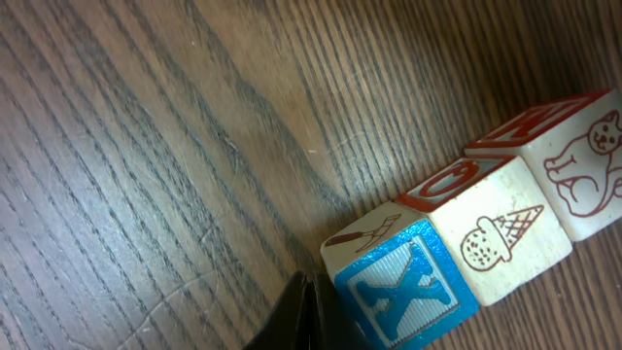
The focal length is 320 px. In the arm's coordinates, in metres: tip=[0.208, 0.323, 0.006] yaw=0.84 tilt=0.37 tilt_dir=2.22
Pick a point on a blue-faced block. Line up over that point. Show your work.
Blue-faced block: pixel (402, 288)
Where the gripper would land: (304, 270)
Gap right in the image ≈ 0.024 m
Gap up in the image ≈ 0.006 m, ignoring height (the point only appears below the landing spot because of the viewpoint)
Image right, in the arm's axes = (cos(yaw), sin(yaw)) = (cos(0.84), sin(0.84)) = (0.667, 0.745)
Image up, in the arm's axes = (-sin(yaw), cos(yaw)) = (-0.745, 0.667)
Move = gap right × image right + gap up × image up = 0.024 × (0.667, 0.745) + 0.006 × (-0.745, 0.667) = (0.012, 0.022) m
New position = tip + move = (0.208, 0.323) + (0.012, 0.022) = (0.220, 0.345) m
Distance to move = √(0.012² + 0.022²) = 0.025 m
Already lined up (within 0.02 m)? 0.025 ≥ 0.02, so no
